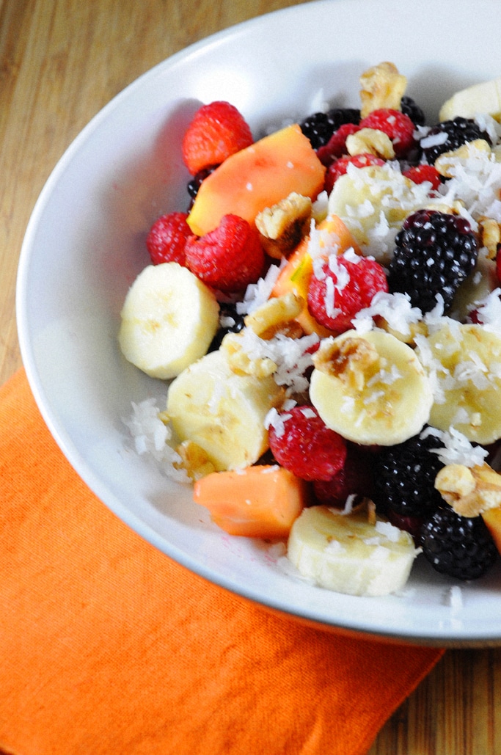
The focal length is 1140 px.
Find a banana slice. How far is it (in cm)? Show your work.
Pixel: (350, 551)
Endpoints: (290, 536), (411, 568)
Apparent span = √((411 - 290)² + (568 - 536)²) = 125 px
Physical span ≈ 2.9 cm
Distance = focal length × physical span / apparent span = 1140 × 2.9 / 125 = 26.4 cm
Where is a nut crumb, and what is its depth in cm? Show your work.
Pixel: (381, 88)
Endpoints: (361, 116), (396, 67)
Apparent span = √((396 - 361)² + (116 - 67)²) = 60 px
Physical span ≈ 1.7 cm
Distance = focal length × physical span / apparent span = 1140 × 1.7 / 60 = 32.3 cm
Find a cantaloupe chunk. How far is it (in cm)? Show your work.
Pixel: (257, 180)
Endpoints: (188, 217), (313, 150)
Apparent span = √((313 - 188)² + (217 - 150)²) = 142 px
Physical span ≈ 3.9 cm
Distance = focal length × physical span / apparent span = 1140 × 3.9 / 142 = 31.3 cm
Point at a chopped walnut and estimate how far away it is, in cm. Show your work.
Pixel: (284, 224)
Endpoints: (266, 252), (304, 197)
Apparent span = √((304 - 266)² + (252 - 197)²) = 67 px
Physical span ≈ 1.8 cm
Distance = focal length × physical span / apparent span = 1140 × 1.8 / 67 = 30.6 cm
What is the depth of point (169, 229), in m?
0.313
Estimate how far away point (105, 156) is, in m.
0.315
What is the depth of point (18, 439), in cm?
31.5
